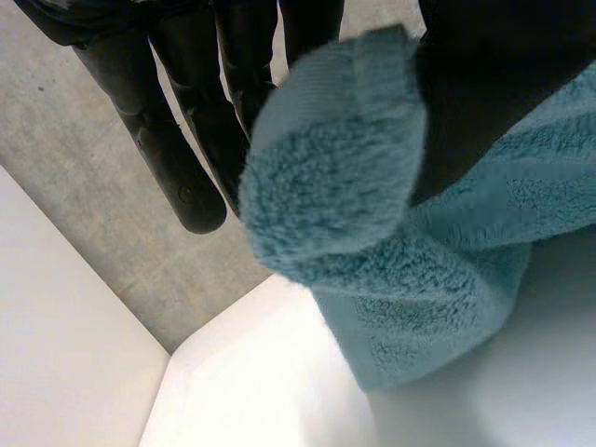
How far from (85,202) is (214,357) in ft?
1.11

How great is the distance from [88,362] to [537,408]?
0.49 metres

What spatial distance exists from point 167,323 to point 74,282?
17.6 cm

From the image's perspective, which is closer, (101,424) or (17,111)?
(101,424)

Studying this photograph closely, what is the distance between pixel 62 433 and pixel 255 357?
21.3 cm

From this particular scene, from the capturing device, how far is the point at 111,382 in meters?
0.47

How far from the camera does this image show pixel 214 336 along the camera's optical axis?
1.951ft

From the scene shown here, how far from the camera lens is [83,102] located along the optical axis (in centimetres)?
58.3

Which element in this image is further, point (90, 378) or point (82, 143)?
point (82, 143)

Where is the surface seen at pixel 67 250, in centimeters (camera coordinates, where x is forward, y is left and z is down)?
(58.8, 37.5, 3.8)

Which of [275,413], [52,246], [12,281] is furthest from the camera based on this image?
[52,246]

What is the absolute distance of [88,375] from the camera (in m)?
0.45

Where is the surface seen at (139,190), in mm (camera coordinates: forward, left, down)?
(618, 271, -61)

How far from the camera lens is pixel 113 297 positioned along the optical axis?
612 millimetres

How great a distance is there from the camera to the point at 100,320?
0.54 m

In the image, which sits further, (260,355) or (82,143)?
(82,143)

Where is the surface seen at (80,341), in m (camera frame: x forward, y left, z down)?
(0.477, 0.287, 0.151)

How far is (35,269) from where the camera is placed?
1.612 feet

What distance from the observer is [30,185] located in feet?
1.93

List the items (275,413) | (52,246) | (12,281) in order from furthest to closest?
(52,246) > (12,281) > (275,413)

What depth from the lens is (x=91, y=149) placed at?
59.6cm

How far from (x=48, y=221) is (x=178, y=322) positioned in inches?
10.77

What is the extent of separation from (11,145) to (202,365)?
0.46 metres
